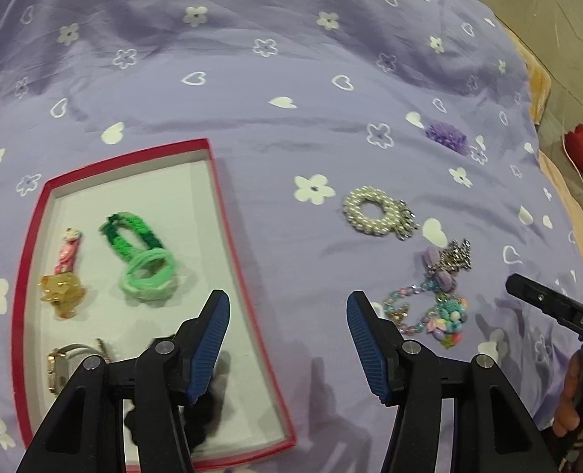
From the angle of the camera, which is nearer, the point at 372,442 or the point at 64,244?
the point at 372,442

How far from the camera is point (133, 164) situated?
0.25 m

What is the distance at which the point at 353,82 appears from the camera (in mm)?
404

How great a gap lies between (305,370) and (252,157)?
0.736 ft

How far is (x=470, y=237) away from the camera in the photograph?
0.28 meters

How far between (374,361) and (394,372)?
11mm

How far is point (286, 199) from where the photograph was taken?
0.26 m

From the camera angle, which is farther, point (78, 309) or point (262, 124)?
point (262, 124)

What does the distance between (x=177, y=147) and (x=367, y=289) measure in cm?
24.2

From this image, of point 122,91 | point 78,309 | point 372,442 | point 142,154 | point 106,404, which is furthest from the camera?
point 122,91

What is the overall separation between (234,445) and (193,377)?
0.368 ft

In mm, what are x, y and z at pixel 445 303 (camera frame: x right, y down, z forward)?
(145, 64, 213)

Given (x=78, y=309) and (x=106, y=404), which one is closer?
(x=106, y=404)

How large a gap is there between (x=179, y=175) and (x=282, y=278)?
6.29 inches

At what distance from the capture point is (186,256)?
0.21 meters

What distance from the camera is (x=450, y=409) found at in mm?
152

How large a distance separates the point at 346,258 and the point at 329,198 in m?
0.07

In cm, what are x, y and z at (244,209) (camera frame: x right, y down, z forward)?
(-4.5, -2.5, 24.7)

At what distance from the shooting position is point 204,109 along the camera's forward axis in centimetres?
31.0

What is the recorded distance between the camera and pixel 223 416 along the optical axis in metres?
0.14

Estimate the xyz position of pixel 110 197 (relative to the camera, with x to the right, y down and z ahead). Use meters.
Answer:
(-0.195, -0.041, 0.235)

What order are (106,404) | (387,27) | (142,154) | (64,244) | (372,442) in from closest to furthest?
(106,404) → (372,442) → (64,244) → (142,154) → (387,27)

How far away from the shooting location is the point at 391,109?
0.40 m
